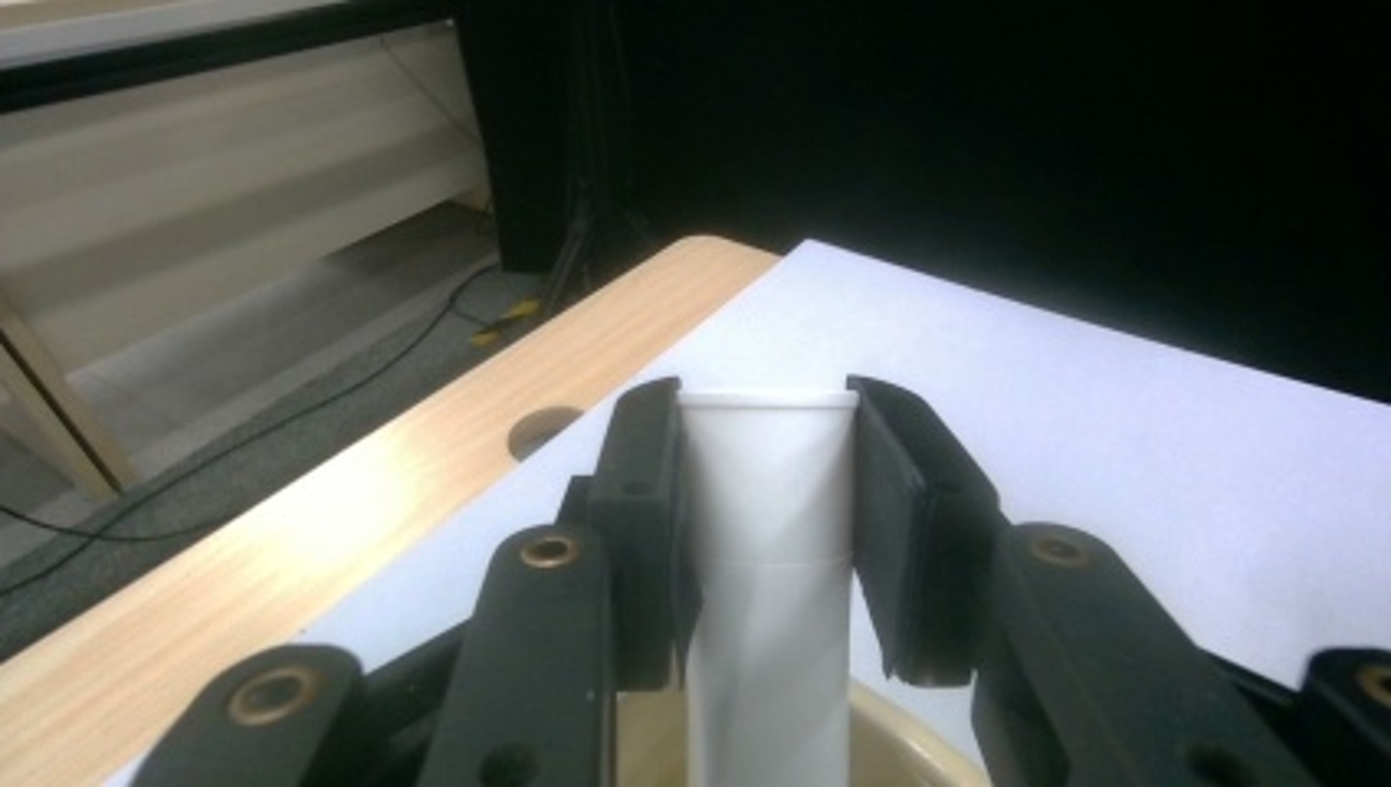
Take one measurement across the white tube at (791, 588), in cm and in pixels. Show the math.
Physical size: about 1.9 cm
Opposite edges: (703, 588), (848, 588)
Size in pixels = 848 - 703 = 145 px
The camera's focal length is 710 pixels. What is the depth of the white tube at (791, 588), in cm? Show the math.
Depth = focal length * physical size / size in pixels = 710 * 1.9 / 145 = 9.3 cm
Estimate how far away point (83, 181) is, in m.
1.067
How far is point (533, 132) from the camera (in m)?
1.385
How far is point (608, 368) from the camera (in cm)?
44.3
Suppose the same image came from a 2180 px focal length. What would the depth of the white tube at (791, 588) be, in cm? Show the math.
Depth = focal length * physical size / size in pixels = 2180 * 1.9 / 145 = 28.6 cm
